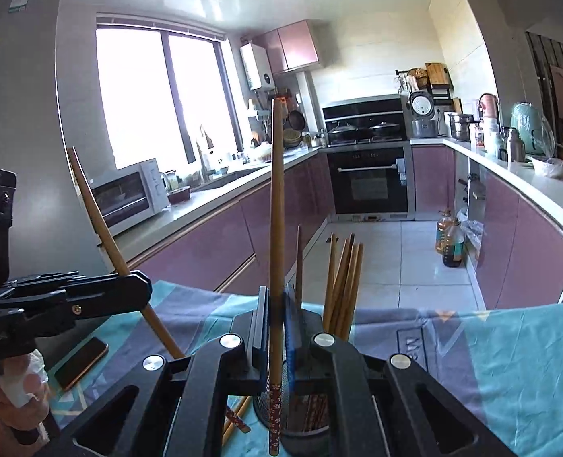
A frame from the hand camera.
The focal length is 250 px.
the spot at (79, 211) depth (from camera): 18.0 inches.
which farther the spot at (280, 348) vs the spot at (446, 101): The spot at (446, 101).
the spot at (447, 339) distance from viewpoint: 10.3 inches.
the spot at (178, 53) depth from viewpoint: 61.8 inches.
